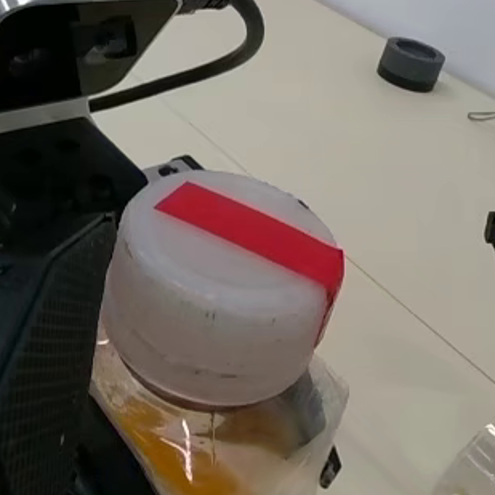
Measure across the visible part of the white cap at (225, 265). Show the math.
True size ≈ 4.5 cm
Edges: (190, 400), (248, 178)
Apparent size = sqrt((248 - 190)^2 + (400 - 178)^2) = 229 px
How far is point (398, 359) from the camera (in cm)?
32.9
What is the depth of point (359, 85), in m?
0.641
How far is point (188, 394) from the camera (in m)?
0.112
